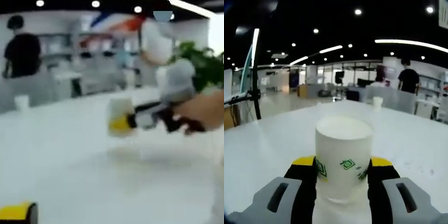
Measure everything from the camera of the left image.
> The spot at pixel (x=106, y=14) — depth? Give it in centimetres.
About 553.8 cm
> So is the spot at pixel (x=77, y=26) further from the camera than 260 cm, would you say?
Yes
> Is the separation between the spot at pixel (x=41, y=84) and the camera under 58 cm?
No
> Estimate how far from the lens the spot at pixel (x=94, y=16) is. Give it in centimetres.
About 534.5 cm
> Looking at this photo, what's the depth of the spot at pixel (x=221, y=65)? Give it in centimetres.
About 71.2 cm
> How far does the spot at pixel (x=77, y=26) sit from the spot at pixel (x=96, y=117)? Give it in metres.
About 5.090 m
